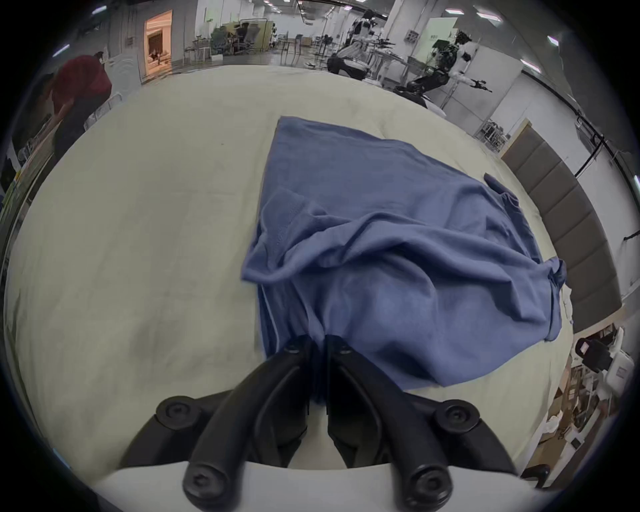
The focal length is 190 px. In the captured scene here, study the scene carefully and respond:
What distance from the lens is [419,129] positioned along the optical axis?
0.334 metres

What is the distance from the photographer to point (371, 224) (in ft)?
0.503

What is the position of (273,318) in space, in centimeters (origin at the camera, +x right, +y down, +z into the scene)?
(-2.8, 3.7, 10.9)

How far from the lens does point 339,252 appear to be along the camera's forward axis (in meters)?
0.135

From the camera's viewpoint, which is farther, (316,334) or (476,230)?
(476,230)

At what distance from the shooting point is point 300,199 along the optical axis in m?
0.147

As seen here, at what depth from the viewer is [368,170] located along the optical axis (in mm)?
188

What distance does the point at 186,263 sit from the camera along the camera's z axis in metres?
0.098

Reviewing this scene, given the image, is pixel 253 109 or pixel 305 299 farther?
pixel 253 109

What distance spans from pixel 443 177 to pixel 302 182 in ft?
0.713

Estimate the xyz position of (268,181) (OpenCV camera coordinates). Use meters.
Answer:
(-0.042, -0.062, 0.144)

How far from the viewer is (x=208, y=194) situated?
124 mm

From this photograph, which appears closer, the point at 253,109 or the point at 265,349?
the point at 265,349

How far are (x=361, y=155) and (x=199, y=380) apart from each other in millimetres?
244

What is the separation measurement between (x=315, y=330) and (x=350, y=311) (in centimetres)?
2.9

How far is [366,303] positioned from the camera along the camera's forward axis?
0.418 ft

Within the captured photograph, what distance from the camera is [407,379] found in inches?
4.81

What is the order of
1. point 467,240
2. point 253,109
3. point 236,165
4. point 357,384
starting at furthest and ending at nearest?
point 253,109
point 467,240
point 236,165
point 357,384

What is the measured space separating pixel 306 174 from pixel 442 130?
57.3 cm

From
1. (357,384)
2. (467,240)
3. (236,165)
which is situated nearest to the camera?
(357,384)

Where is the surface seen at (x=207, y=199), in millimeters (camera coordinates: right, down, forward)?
(-85, -44, 122)

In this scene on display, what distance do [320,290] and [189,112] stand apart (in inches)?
12.75

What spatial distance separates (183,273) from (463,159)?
56.5 cm
